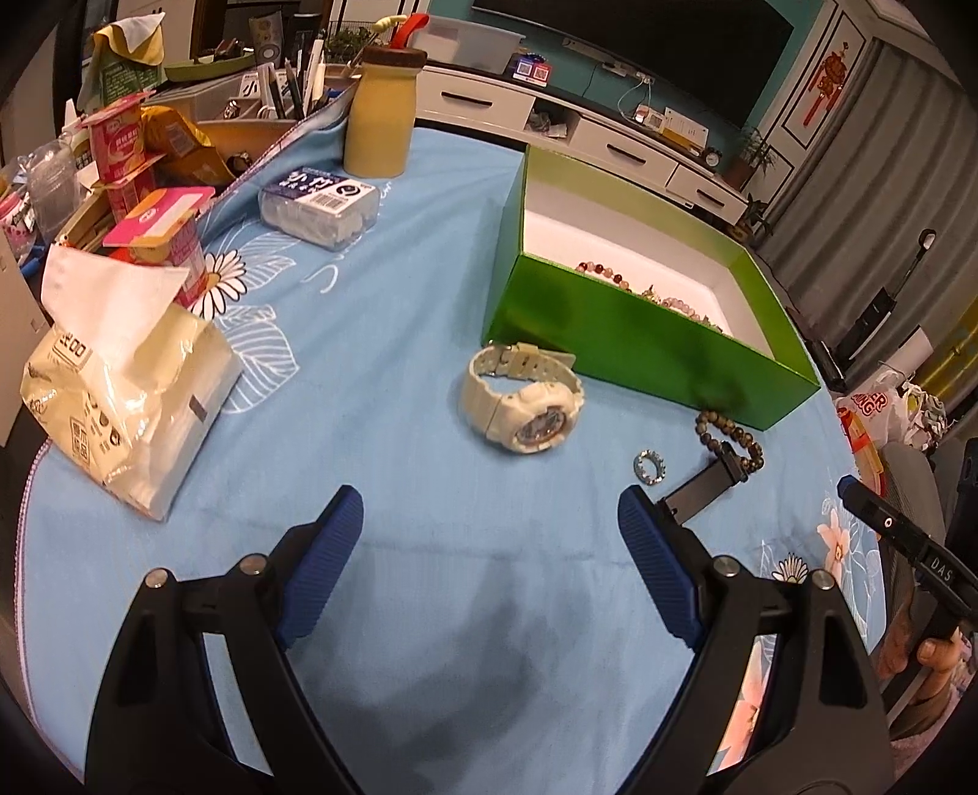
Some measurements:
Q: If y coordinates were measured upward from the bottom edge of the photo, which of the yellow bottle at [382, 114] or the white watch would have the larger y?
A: the yellow bottle
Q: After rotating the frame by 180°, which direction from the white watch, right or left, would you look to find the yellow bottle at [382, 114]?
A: right
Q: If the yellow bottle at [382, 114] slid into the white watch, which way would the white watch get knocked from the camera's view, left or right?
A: right
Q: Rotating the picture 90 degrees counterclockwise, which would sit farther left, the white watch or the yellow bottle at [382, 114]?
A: the yellow bottle
